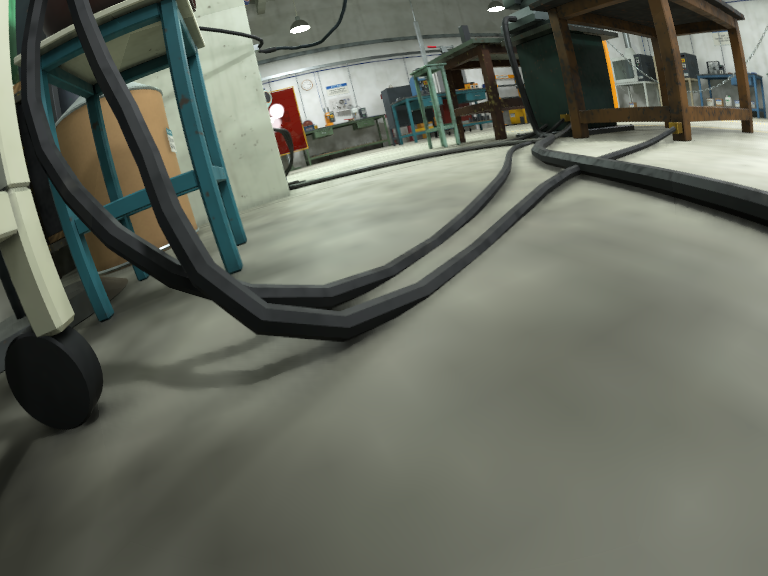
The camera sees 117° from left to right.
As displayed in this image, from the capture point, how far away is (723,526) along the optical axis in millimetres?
66

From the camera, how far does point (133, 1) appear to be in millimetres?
309

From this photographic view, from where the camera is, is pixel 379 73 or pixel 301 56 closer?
pixel 301 56

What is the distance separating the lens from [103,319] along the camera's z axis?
17.06 inches

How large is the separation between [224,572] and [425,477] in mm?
85

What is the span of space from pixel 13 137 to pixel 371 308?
277 millimetres

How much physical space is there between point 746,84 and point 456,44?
415.85 inches

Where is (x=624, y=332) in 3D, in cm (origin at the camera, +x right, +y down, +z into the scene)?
(13.3, 2.5, 17.7)

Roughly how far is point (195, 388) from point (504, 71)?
12.89 metres

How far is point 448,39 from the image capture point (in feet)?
30.90

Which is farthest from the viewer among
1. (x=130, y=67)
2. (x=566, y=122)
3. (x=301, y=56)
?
(x=301, y=56)

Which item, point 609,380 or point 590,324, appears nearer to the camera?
point 609,380

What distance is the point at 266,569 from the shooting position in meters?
0.10

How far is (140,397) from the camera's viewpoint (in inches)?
8.88

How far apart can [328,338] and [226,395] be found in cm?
7.4

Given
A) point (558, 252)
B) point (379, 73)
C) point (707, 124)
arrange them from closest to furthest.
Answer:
point (558, 252), point (707, 124), point (379, 73)

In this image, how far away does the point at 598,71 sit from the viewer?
5.202ft

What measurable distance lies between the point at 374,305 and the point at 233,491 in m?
0.15

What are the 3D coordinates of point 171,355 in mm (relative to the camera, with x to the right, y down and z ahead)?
(-182, 58, 282)

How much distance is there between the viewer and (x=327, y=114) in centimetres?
863.9

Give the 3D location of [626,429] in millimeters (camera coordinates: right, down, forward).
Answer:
(97, 56, 120)

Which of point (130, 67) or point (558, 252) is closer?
point (558, 252)

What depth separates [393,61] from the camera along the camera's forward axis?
918.1cm
